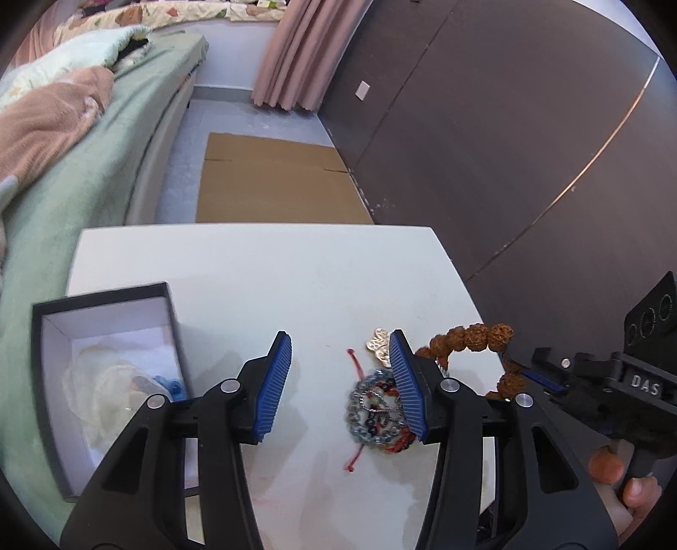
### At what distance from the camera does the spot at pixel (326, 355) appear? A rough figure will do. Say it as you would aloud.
Twenty-one centimetres.

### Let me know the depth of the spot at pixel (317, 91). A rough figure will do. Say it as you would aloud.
One hundred thirty centimetres.

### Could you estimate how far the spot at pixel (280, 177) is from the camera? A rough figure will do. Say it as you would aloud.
One hundred two centimetres.

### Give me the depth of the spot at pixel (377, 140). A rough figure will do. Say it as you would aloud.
One hundred two centimetres.

